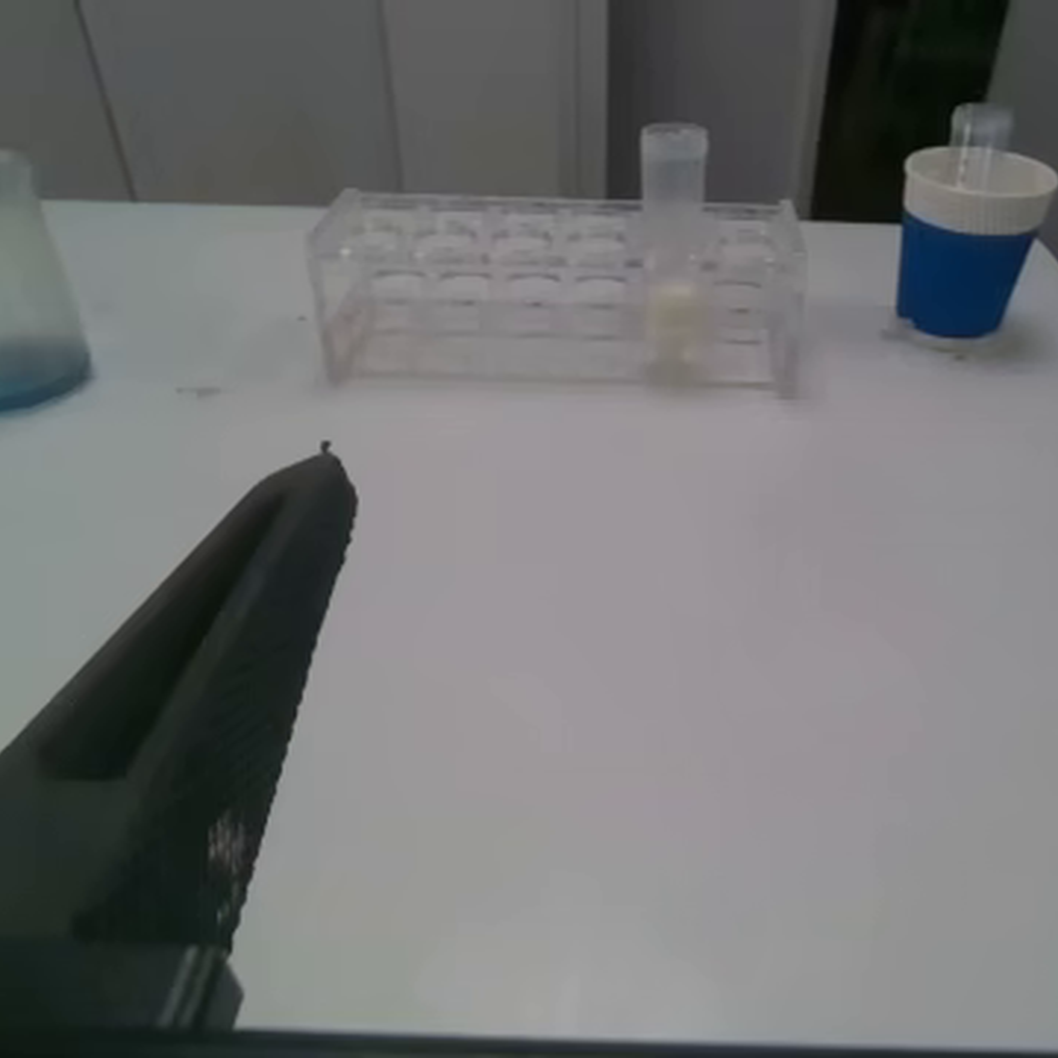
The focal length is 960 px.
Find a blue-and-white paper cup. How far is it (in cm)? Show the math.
Position in the image: (974, 224)
Edge pixels: (904, 242), (1027, 251)
Size in pixels = sqrt((1027 - 904)^2 + (251 - 242)^2) = 123 px
True size ≈ 6.3 cm
Distance = focal length * true size / size in pixels = 960 * 6.3 / 123 = 49.2 cm
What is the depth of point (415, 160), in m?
1.324
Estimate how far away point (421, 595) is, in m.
0.368
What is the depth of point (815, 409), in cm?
47.5
